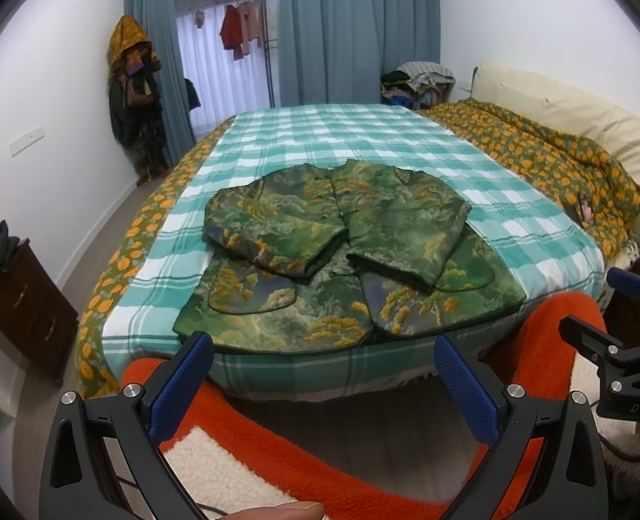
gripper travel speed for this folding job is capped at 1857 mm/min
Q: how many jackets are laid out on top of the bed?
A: just one
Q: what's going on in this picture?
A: a green patterned jacket is laid out on a bed with a checked cover, in a bedroom with curtains and hanging clothes, with gripper jaws in the foreground.
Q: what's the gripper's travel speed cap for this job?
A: 1857 mm/min
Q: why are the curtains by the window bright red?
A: they're not red, they're blue
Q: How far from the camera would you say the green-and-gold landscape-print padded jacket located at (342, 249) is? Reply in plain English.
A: Looks like 0.467 m.
